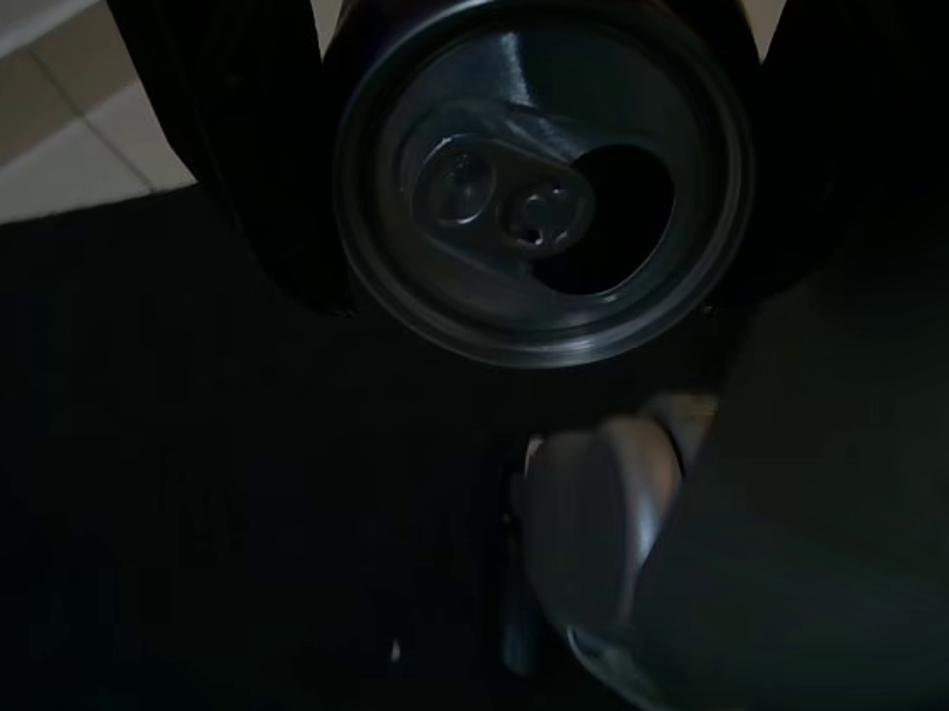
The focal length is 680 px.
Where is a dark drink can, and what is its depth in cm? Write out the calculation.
Pixel: (545, 160)
Endpoints: (334, 165), (753, 165)
Size in the image = 753 − 334 = 419 px
Physical size ≈ 4.9 cm
Distance from the camera = focal length × physical size / size in the image = 680 × 4.9 / 419 = 8.0 cm
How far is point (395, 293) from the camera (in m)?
0.091
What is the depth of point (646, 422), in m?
0.244
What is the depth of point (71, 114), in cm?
65.8
